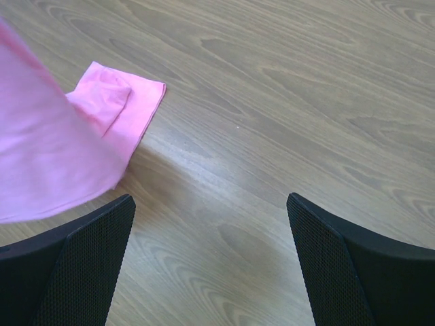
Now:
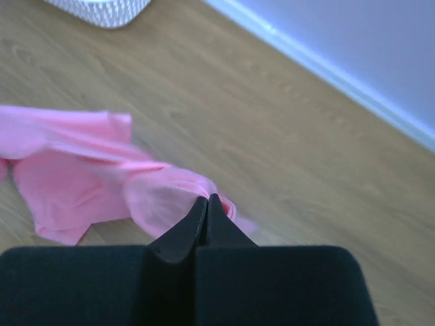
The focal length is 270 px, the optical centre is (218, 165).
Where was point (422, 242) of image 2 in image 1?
out of view
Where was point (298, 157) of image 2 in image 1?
[364, 68]
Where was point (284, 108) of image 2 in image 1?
[339, 13]
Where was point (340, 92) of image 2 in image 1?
out of view
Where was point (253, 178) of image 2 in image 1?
[306, 98]
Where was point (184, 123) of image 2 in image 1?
[218, 50]
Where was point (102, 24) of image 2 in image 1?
out of view
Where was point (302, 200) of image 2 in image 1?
[373, 117]
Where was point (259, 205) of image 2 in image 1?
[316, 128]
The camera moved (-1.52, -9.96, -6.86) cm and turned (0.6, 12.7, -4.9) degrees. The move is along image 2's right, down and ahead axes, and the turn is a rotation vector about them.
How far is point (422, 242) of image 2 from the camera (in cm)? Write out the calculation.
Match in image 1: out of view, so can't triangulate
Depth by eye ≈ 43.6 cm
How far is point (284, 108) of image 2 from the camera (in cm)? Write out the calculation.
Match in image 1: (339, 13)
Lens distortion: small
Corrected for the turn = (339, 13) rotated by (-0.6, -12.7, 4.9) degrees = (283, 35)
Shift in y = 35 - 108 = -73 px
Pixels from centre = 35 - 165 = -130 px
Depth = (focal length · move down - pixels from centre · move ahead) / shift = (270 · (-9.96) - (-130) · (-6.86)) / (-73) = (-2689.2 - 891.8) / (-73) = -3581 / (-73) = 49.1 cm
